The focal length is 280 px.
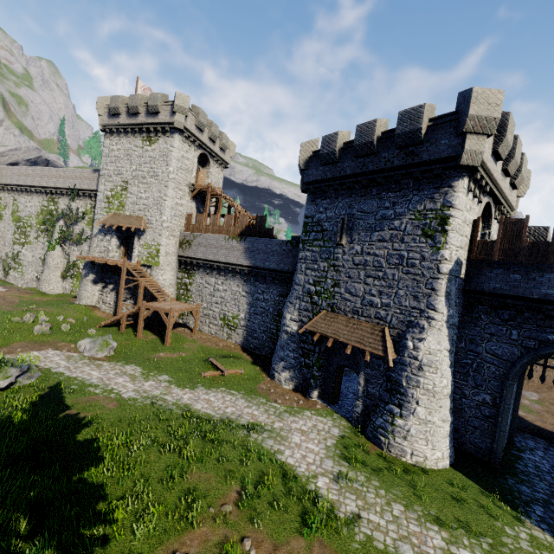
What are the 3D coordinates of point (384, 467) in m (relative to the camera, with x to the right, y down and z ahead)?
(4.80, 8.49, 12.33)

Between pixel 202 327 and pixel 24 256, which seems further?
pixel 24 256

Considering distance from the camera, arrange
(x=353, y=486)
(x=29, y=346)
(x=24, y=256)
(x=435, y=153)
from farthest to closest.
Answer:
(x=24, y=256)
(x=29, y=346)
(x=435, y=153)
(x=353, y=486)

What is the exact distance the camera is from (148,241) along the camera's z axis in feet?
94.2

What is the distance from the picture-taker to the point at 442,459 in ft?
42.3

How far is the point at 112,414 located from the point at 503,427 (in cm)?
1894

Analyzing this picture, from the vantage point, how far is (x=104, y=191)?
3061cm

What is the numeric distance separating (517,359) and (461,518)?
24.7ft

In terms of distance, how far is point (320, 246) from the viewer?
1869 centimetres

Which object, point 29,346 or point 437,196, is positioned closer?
point 437,196

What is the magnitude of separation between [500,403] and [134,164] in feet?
116

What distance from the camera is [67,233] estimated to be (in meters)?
35.8

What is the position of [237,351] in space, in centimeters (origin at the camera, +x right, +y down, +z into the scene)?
(-352, 661, 2473)

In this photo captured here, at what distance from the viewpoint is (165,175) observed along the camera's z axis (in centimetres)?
2814

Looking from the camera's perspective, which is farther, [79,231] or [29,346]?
[79,231]

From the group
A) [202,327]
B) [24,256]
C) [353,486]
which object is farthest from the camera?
[24,256]

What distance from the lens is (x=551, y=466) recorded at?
14.5 meters

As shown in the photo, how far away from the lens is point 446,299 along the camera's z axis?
43.5ft

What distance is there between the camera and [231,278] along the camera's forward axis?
26.6 metres

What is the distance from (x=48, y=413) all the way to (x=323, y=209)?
721 inches

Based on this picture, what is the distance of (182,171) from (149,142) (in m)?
4.40

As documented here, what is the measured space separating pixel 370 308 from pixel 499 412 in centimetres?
768

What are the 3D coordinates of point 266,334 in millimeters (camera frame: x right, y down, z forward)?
(-944, 5023, 24172)
